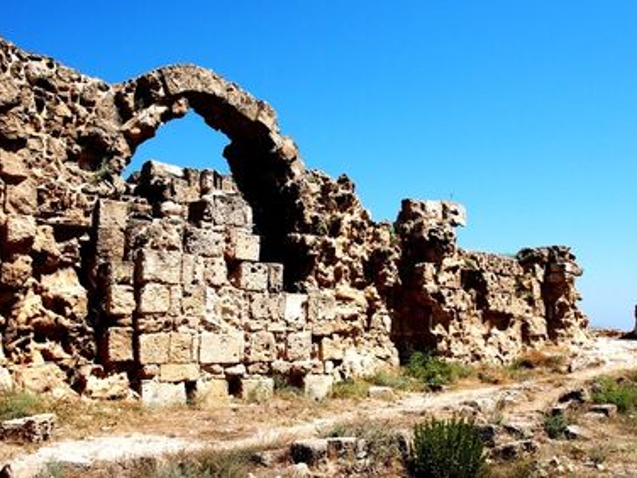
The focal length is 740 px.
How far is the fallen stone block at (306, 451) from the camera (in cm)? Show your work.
Endpoints: (289, 451), (328, 451)
Real span ≈ 35.0 cm
Span in pixels = 328 - 289 = 39 px
Depth = focal length · real span / span in pixels = 740 · 35.0 / 39 = 664.1 cm
